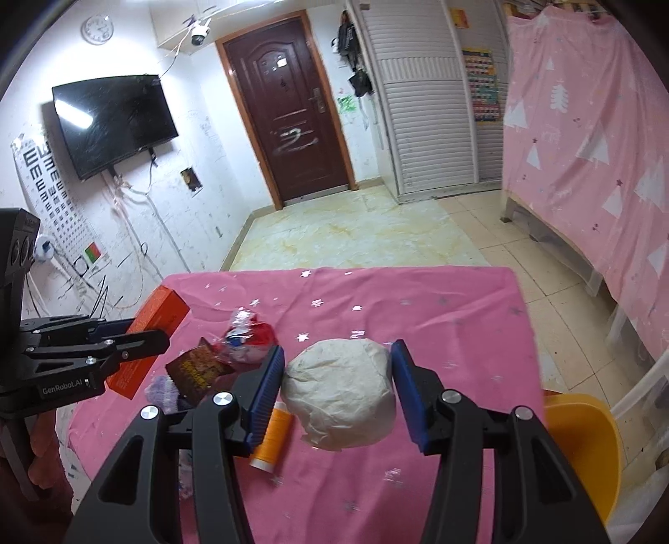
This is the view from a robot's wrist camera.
Q: As seen in the photo, which lies farther from the camera: the spot at [456, 261] or the spot at [391, 121]?
A: the spot at [391, 121]
Q: Tell me the distance between the camera and the white paper wad at [341, 387]. Report lengths in m.
A: approximately 0.10 m
Q: The spot at [463, 193] and the white paper wad at [341, 387]: distance in m?
A: approximately 2.38 m
Q: Guess how far the spot at [202, 268] is from the lens. Report lengths in m.
A: approximately 1.61 m
Q: Estimate the distance that separates the spot at [214, 193] and the spot at [202, 268]. Report lengths in m.
A: approximately 0.75 m
Q: Given 3 m, is the spot at [290, 68] nearer the camera than that? Yes or no?
A: yes
